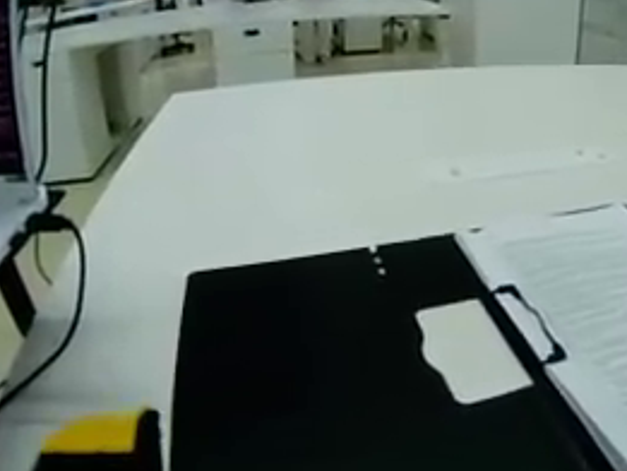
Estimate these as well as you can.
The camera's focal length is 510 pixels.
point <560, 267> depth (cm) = 41.3
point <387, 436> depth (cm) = 30.8
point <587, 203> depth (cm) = 52.5
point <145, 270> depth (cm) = 50.7
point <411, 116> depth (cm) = 83.2
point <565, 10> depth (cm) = 259.5
